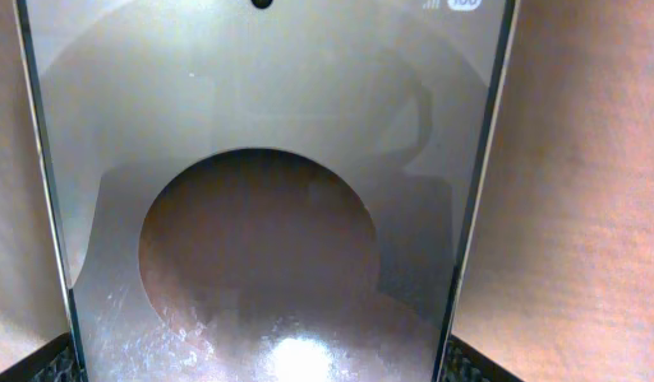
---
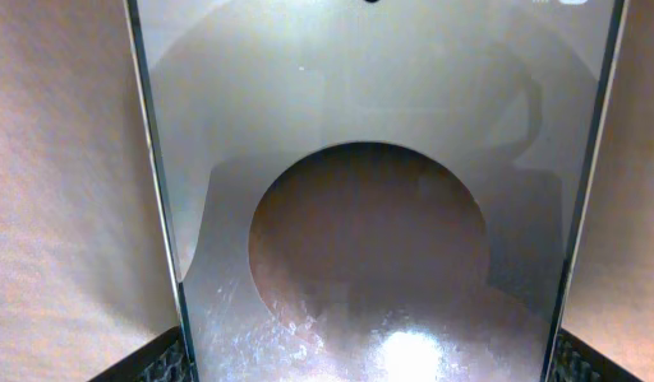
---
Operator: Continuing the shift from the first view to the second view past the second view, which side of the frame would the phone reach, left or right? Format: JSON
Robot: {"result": "right"}
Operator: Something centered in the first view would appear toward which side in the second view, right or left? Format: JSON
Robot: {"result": "right"}
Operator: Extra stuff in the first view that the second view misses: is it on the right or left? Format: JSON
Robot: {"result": "right"}
